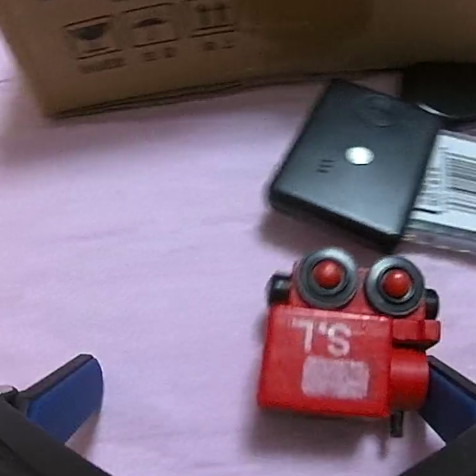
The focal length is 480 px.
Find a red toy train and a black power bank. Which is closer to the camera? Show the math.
Red toy train: pixel (349, 335), depth ~ 12.4 cm
Black power bank: pixel (352, 169), depth ~ 16.3 cm
Compare the depths: 12.4 < 16.3
Answer: red toy train
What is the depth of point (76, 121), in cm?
20.3
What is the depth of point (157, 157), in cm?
19.1
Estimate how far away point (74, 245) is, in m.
0.173
